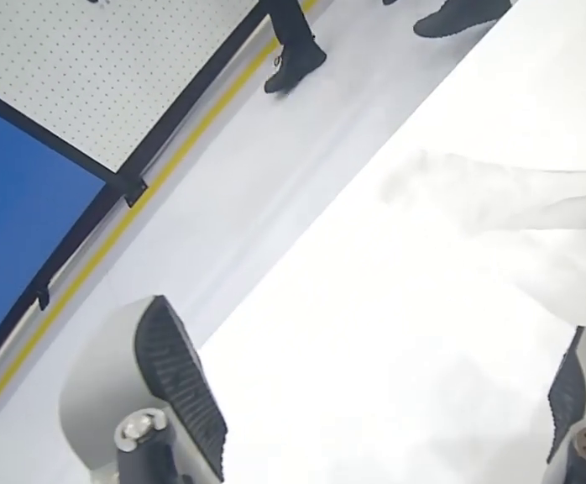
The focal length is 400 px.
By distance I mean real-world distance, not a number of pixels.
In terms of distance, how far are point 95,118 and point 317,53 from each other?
3.449 feet

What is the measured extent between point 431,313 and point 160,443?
180 millimetres

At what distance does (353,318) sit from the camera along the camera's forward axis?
255mm

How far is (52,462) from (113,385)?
189.5cm

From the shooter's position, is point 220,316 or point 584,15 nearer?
point 584,15

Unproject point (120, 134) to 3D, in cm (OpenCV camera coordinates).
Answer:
(-79.2, -49.1, 212.0)

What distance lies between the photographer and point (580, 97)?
22.7 centimetres

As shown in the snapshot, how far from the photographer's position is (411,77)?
1366mm

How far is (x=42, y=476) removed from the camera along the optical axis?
1.555 m

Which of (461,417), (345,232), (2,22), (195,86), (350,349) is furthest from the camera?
(195,86)

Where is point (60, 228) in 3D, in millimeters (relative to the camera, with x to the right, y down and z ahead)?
(-1104, -52, 2152)

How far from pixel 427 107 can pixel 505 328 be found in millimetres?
184

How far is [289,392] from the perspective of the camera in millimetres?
259

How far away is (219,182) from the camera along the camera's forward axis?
5.877ft

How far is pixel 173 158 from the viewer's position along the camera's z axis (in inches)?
85.41

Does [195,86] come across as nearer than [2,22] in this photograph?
No

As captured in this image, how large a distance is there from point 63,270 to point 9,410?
720 mm

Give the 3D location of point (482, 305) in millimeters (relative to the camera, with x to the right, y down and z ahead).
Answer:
(103, 33, 205)

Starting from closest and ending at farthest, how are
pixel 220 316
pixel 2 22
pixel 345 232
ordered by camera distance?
1. pixel 345 232
2. pixel 220 316
3. pixel 2 22

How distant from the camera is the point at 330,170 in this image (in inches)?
54.37

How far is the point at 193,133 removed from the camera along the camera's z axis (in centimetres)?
215.5

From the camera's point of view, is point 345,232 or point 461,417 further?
point 345,232

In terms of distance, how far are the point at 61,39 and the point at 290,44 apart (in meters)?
0.943
